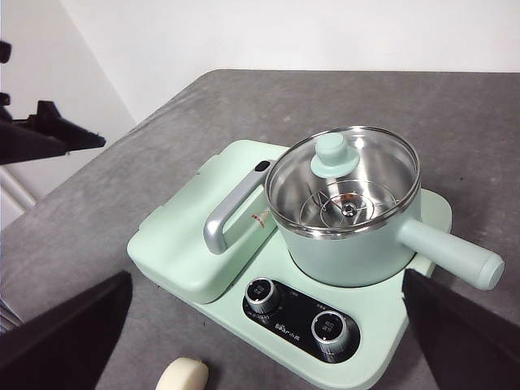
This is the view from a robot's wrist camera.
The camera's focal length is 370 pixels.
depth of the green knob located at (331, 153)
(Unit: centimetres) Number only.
35.2
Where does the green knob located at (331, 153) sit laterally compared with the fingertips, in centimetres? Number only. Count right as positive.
+6.2
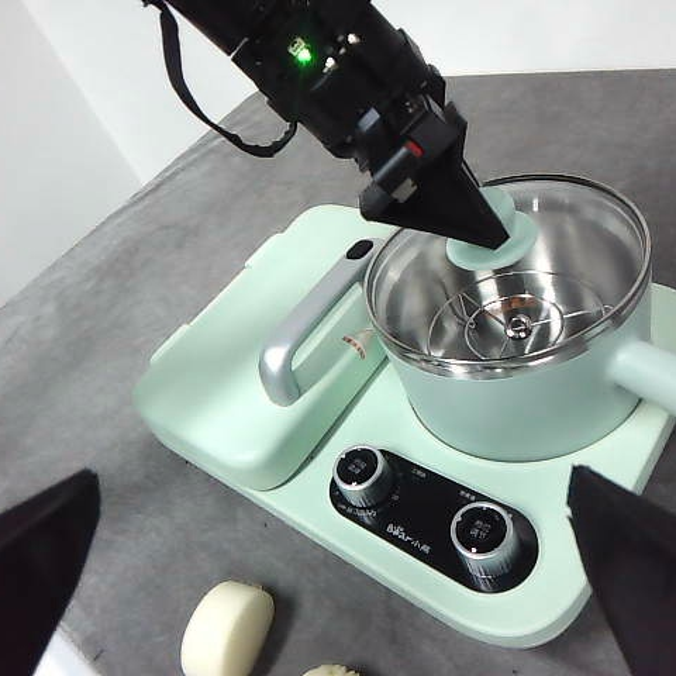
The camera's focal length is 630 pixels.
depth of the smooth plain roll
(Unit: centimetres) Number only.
38.2
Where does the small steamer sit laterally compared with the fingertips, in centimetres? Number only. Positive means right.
+8.8
